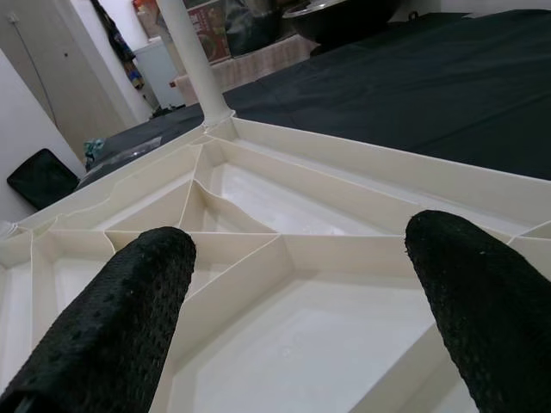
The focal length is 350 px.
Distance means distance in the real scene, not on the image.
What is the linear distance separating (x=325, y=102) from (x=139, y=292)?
48.0 centimetres

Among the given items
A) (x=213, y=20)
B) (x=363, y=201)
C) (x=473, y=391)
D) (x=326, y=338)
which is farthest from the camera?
(x=213, y=20)

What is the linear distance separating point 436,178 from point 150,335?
226 mm

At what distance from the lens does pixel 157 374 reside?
0.251ft

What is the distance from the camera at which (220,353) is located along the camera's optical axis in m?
0.198

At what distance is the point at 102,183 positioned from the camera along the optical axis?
42.8cm

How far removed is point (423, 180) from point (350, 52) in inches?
22.63

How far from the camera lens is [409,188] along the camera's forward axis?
0.265 meters

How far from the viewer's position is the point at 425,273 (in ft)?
0.301

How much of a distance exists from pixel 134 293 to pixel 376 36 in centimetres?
86.7

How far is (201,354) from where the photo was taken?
20.1 cm

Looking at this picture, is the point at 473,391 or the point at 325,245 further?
the point at 325,245

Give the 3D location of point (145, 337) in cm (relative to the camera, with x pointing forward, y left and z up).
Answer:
(6.9, 2.7, -2.6)

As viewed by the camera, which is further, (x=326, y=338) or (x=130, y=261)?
(x=326, y=338)

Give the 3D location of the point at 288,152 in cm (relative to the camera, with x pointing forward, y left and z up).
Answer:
(39.1, -0.9, 6.1)

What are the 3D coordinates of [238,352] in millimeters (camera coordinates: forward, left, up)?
(195, 24, -81)

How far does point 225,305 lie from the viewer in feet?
0.702

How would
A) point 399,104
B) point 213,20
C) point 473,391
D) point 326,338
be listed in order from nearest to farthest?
point 473,391
point 326,338
point 399,104
point 213,20

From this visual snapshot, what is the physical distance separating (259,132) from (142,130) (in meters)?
0.374

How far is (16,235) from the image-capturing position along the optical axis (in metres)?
0.380

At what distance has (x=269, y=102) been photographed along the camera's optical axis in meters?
0.598

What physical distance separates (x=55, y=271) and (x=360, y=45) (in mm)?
726

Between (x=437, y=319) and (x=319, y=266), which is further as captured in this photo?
(x=319, y=266)
